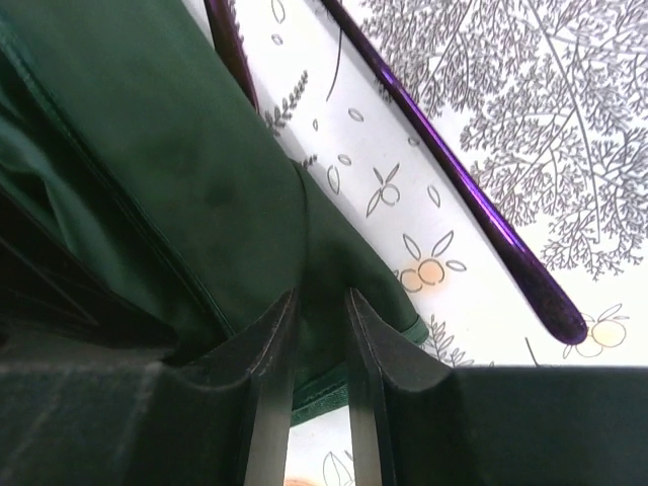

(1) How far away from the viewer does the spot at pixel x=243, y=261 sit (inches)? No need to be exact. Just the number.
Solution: 6
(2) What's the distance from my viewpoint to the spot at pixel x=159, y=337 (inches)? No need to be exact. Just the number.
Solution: 5
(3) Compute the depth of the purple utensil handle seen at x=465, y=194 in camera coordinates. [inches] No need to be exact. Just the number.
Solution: 5
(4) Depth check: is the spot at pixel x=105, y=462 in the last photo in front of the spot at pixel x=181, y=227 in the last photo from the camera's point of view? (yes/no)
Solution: yes
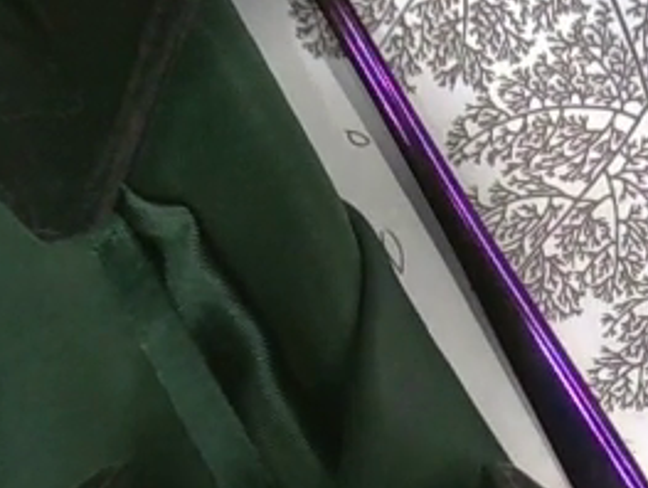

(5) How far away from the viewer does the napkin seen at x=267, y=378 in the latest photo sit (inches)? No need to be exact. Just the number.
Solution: 6
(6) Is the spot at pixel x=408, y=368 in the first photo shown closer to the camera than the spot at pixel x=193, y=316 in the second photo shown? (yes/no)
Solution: yes
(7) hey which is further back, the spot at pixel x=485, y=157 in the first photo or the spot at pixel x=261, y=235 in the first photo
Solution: spot at pixel x=261, y=235 in the first photo
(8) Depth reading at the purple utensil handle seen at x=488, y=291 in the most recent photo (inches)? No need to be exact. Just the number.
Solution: 6
